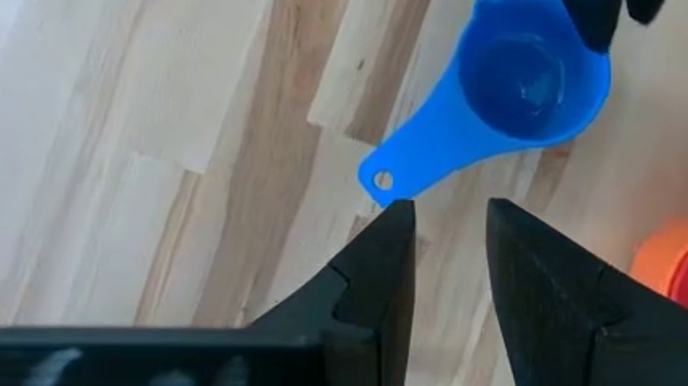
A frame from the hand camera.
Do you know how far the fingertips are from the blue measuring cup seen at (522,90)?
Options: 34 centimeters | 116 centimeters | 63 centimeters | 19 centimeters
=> 19 centimeters
